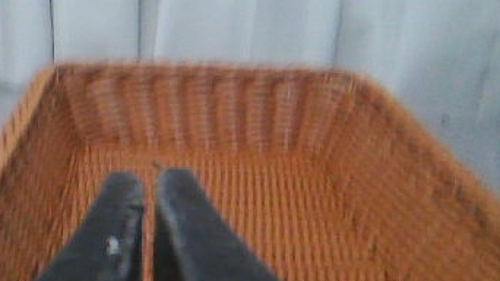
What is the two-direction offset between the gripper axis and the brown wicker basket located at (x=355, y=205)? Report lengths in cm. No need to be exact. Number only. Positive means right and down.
[13, 17]

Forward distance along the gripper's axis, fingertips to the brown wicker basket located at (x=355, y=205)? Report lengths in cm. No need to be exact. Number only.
27

